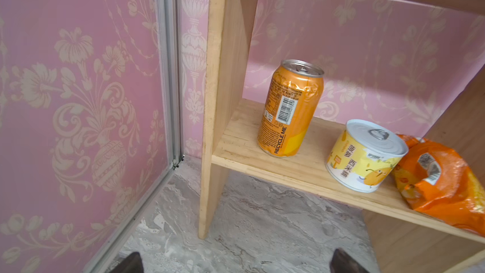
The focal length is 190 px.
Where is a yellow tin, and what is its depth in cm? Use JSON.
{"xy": [362, 156], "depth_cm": 23.0}
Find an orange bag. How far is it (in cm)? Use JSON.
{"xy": [446, 183], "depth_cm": 21.3}
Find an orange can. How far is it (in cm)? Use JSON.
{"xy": [289, 109], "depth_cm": 22.8}
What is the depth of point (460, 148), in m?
0.302
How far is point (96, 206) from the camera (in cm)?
36.0
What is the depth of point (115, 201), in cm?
40.8
